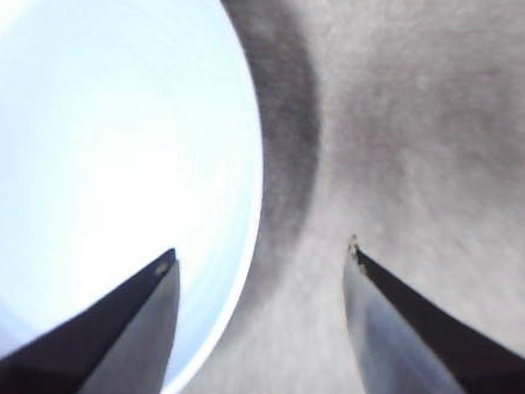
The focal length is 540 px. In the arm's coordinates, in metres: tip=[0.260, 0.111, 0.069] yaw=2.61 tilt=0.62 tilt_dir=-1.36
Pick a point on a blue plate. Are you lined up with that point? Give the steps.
Blue plate: pixel (63, 137)
Spot straight below the gripper: (343, 260)
Offset right in the image: about -0.119 m
Offset up in the image: about 0.043 m
Image right, in the arm's axes = (cos(yaw), sin(yaw)) = (cos(2.61), sin(2.61)) = (-0.862, 0.507)
Image up, in the arm's axes = (-sin(yaw), cos(yaw)) = (-0.507, -0.862)
Move = offset right * image right + offset up * image up = -0.119 * (-0.862, 0.507) + 0.043 * (-0.507, -0.862) = (0.081, -0.097) m
Target = tip + move = (0.260, 0.111) + (0.081, -0.097) = (0.341, 0.014) m
Length of the move = sqrt(0.081^2 + (-0.097)^2) = 0.126 m
Lined up (within 0.02 m)? 0.126 >= 0.02, so no
